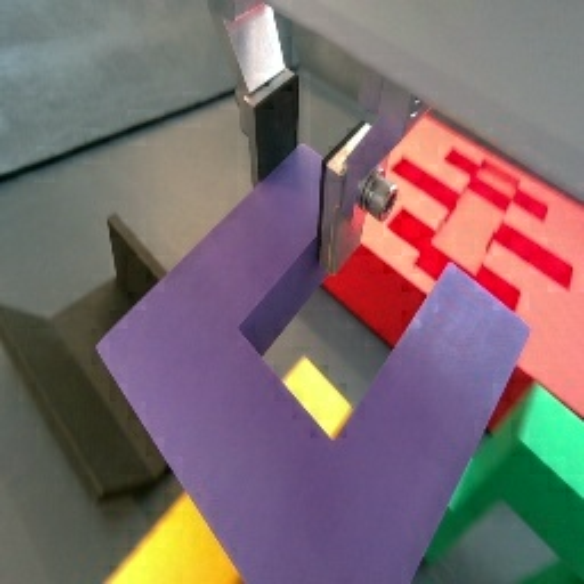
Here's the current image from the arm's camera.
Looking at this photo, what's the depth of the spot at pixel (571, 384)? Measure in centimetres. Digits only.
22.5
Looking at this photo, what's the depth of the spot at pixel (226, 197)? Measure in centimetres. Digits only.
36.4
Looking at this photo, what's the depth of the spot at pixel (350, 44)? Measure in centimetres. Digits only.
6.9
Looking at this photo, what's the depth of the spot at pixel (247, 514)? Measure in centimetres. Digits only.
9.0
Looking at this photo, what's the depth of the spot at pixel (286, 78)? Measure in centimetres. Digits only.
12.6
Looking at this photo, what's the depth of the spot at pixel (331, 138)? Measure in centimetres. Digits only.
47.3
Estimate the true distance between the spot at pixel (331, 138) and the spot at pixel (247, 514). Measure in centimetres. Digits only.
43.5
